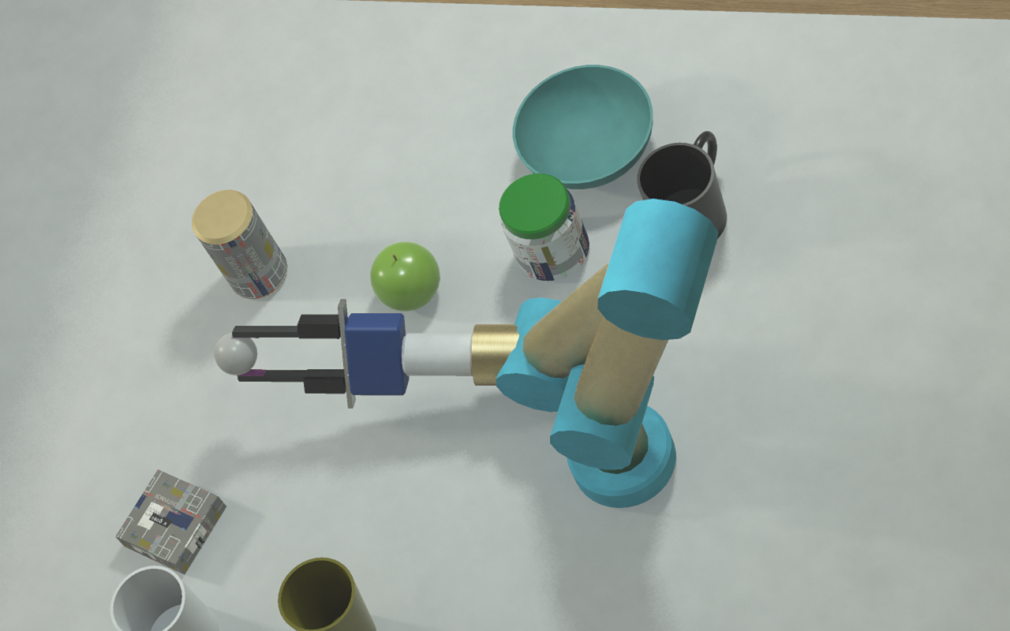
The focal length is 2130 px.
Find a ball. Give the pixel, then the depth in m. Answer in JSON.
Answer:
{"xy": [235, 354], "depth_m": 2.113}

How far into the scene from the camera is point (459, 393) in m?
2.166

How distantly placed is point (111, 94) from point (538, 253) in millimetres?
620

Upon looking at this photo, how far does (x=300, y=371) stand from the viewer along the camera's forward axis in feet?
7.026

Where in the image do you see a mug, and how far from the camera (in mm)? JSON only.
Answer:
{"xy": [685, 177], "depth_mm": 2200}

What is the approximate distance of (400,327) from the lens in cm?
208.8

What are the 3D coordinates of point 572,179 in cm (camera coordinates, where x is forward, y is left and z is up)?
(225.5, -7.1, 14.4)

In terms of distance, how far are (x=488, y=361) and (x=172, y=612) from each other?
40.3cm

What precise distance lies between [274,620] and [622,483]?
368mm

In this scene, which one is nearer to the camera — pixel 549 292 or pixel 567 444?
pixel 567 444

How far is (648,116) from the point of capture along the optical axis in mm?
2236

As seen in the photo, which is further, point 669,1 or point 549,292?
point 669,1

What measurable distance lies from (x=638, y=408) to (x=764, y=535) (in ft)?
0.578

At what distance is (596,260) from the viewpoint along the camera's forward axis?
2.206 metres

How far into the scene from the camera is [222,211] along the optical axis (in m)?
2.199

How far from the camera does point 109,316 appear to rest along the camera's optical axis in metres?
2.320

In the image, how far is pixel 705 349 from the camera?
212.4 centimetres

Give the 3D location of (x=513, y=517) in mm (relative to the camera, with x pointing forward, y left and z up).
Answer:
(2083, -8, -197)

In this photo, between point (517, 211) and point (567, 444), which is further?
point (517, 211)
